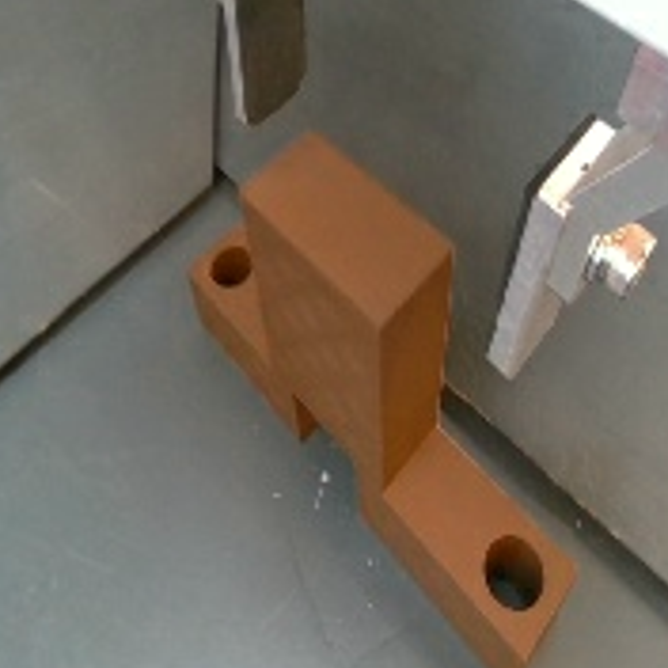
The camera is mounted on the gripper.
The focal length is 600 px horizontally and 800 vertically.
Guess how far pixel (354, 658) is from the lens.
Answer:
That's 21.3 cm.
Looking from the camera, how much further away is pixel (309, 556) than pixel (385, 332)?
Answer:
Around 7.6 cm deeper.
Depth to pixel (472, 464), please.
Answer:
Roughly 21.1 cm.
How far away does pixel (108, 590) sit from the point where this was shot?
Answer:
Looks like 23.0 cm.
How much distance separates the camera from pixel (434, 408)?
Answer:
Depth: 20.8 cm.
How far do you reckon pixel (309, 556) is from pixel (32, 544)?
Answer:
The distance is about 11.2 cm.
Guess how far pixel (32, 544) is from the lens.
Answer:
Around 24.1 cm.
Measure how far pixel (385, 332) and pixel (472, 464) are from each other.
Answer:
Around 7.4 cm, point to point.
